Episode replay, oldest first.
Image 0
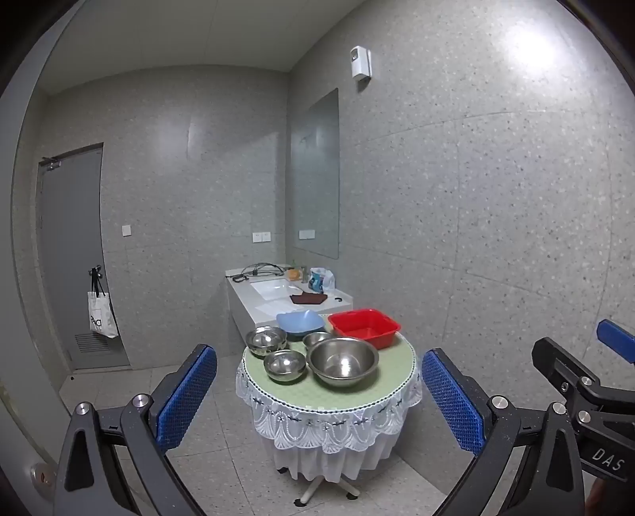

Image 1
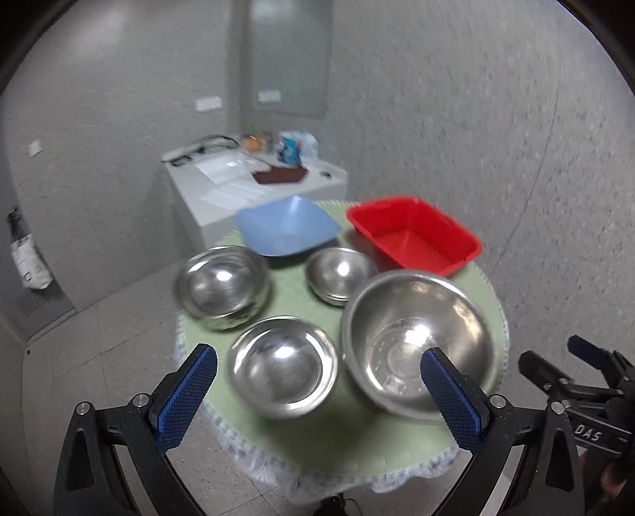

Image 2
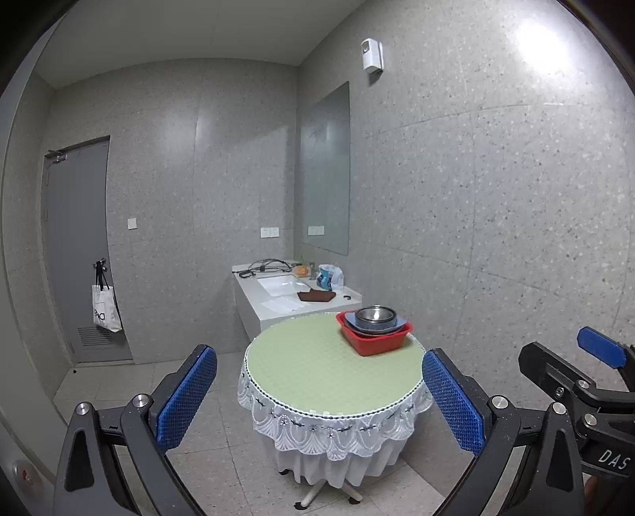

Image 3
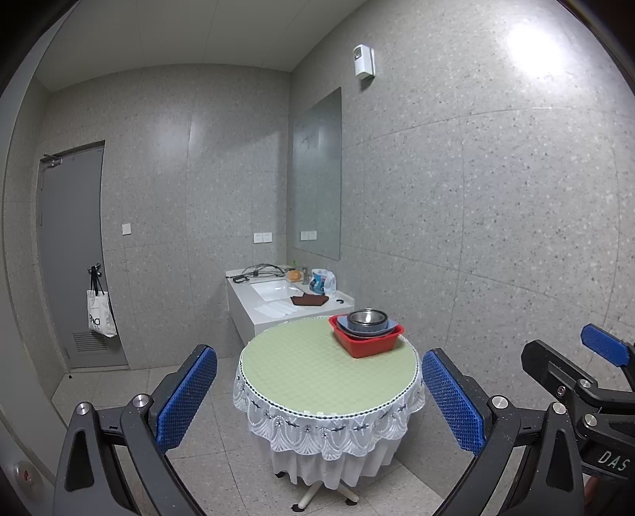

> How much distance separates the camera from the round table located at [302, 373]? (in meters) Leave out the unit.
0.678
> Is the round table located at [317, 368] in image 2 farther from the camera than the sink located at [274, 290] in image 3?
No.
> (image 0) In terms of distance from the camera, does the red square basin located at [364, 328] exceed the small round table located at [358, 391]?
Yes.
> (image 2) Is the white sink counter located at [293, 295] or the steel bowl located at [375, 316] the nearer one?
steel bowl
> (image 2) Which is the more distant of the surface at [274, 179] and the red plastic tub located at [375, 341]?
surface at [274, 179]
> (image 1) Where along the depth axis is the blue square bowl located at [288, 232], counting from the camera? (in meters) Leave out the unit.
0.538
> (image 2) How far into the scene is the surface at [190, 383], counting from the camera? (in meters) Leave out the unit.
0.087
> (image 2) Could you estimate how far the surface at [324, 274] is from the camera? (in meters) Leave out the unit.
1.594
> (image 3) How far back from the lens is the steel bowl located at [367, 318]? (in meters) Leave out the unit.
0.832
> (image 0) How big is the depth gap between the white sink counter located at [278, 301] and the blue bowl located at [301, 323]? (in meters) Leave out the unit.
0.546
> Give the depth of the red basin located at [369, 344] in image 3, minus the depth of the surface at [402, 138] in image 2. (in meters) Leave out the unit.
-0.220
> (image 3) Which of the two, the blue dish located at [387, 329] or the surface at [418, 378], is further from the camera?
blue dish located at [387, 329]
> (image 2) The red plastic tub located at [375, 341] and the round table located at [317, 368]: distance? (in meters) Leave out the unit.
0.191
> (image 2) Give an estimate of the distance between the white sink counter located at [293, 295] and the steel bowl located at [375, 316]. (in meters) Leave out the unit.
0.781
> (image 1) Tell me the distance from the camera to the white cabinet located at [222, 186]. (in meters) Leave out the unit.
0.976
